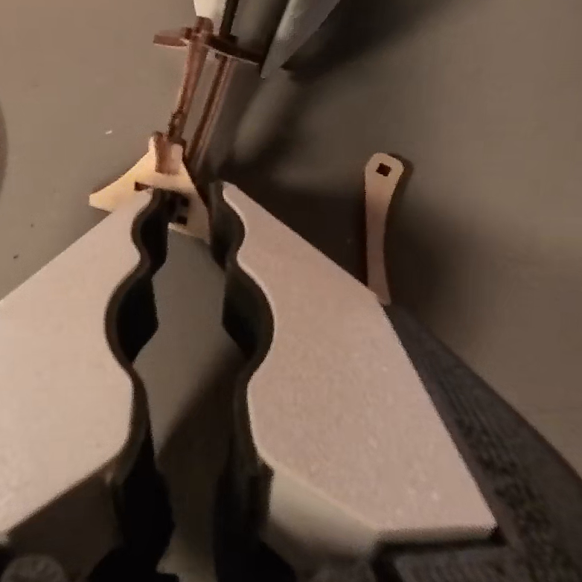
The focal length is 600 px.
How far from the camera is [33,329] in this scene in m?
0.086

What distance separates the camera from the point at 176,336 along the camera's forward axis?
0.148 metres

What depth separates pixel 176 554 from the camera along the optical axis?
13.5 centimetres

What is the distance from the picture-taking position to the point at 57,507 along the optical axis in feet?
0.210

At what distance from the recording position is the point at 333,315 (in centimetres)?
9.7

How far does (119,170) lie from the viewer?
0.158 m

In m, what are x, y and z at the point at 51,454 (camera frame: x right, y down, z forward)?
(-0.029, 0.020, 0.070)

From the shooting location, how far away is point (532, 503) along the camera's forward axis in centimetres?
7.4

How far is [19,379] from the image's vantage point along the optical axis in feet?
0.256

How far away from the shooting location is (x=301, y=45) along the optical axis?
0.174 m
